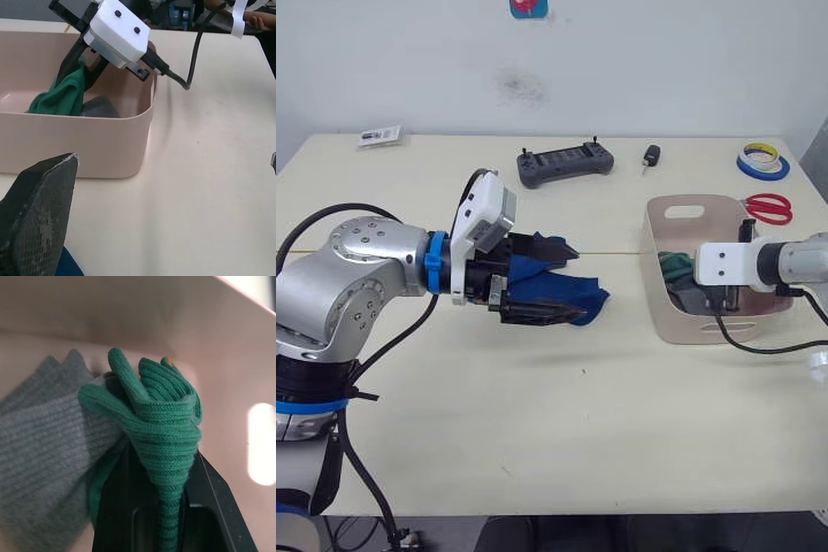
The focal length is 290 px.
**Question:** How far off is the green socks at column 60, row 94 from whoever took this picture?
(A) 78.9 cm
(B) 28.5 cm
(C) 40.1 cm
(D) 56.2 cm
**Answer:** (B) 28.5 cm

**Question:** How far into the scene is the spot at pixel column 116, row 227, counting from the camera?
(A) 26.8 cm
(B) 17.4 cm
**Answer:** (A) 26.8 cm

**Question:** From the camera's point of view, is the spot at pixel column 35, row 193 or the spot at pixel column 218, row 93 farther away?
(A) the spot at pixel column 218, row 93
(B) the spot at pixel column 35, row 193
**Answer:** (A) the spot at pixel column 218, row 93

